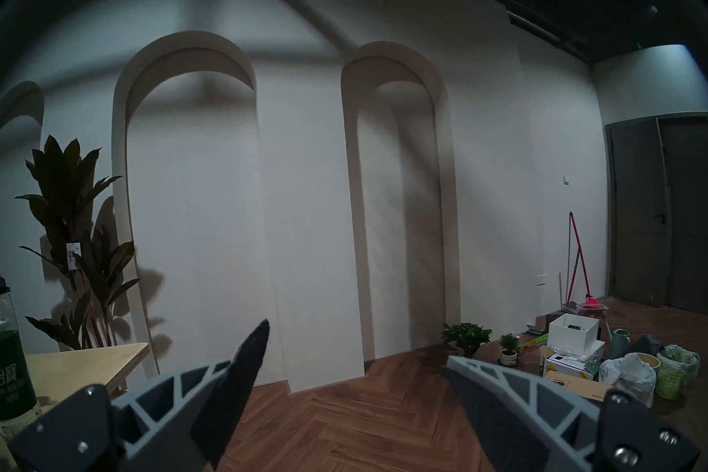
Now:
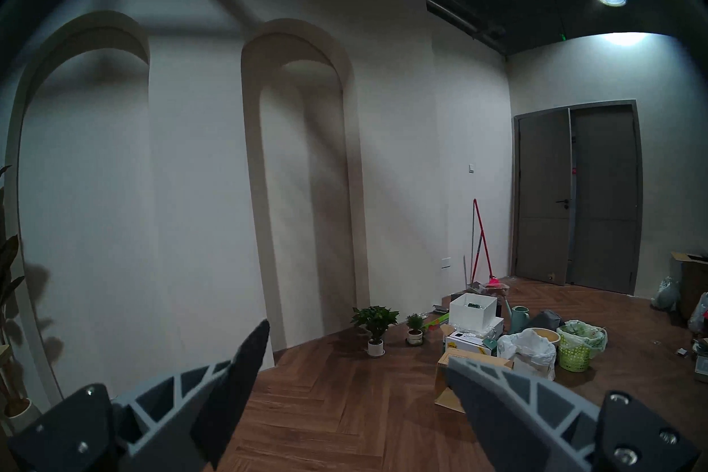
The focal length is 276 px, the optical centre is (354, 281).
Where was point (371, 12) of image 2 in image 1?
[458, 29]
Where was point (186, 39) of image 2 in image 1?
[288, 65]
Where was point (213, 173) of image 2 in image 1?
[318, 192]
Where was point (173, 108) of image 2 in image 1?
[282, 132]
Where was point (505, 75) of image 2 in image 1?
[592, 84]
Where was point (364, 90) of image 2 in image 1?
[457, 107]
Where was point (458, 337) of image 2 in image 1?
[558, 360]
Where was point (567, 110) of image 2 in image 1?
[655, 119]
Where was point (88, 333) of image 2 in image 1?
[197, 332]
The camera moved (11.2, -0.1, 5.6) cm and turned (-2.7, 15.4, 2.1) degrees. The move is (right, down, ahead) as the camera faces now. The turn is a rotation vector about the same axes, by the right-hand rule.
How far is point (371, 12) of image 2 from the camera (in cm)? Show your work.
In image 1: (458, 29)
Lens distortion: too large to triangulate
Depth ≈ 178.2 cm
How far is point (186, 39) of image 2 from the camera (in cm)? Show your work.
In image 1: (288, 65)
Lens distortion: too large to triangulate
Depth ≈ 117.6 cm
